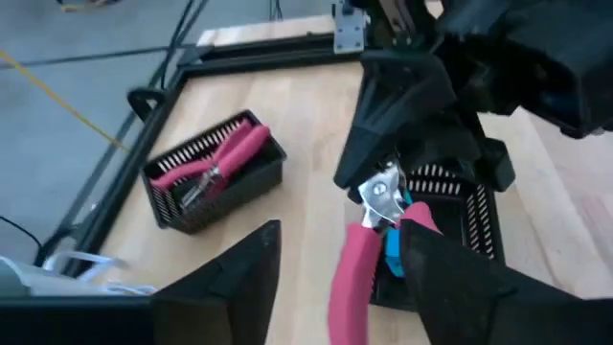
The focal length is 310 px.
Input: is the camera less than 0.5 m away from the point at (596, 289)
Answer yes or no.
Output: yes
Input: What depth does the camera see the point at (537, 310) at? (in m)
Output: approx. 0.048 m
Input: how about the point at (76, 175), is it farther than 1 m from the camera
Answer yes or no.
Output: yes
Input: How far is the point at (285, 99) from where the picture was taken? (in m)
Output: approx. 0.513 m
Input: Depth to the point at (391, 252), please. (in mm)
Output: approx. 280 mm
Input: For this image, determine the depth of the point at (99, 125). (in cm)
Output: approx. 222.7 cm
